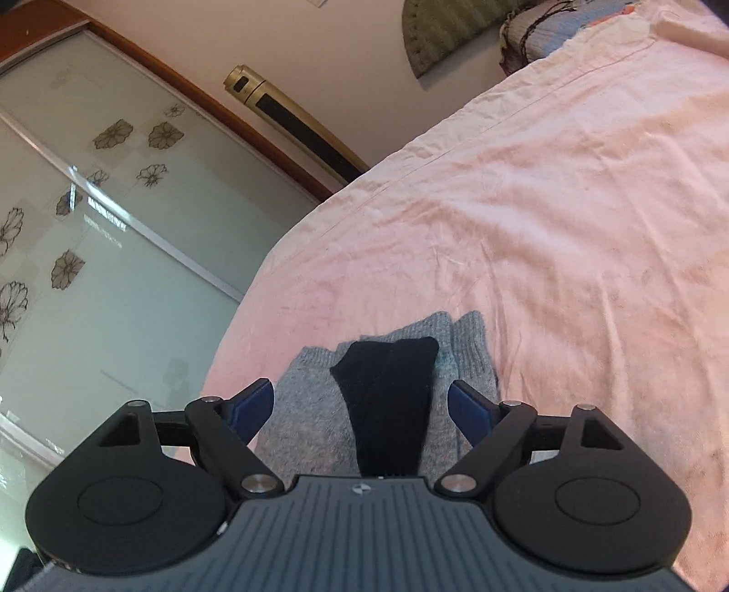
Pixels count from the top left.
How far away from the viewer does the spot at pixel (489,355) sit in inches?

8.3

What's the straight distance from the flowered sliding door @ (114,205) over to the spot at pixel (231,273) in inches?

20.3

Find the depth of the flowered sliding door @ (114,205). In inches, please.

35.3

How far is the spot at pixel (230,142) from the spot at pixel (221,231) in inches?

20.9

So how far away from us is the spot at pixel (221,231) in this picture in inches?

47.9

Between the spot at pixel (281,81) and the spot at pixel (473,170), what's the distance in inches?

49.4

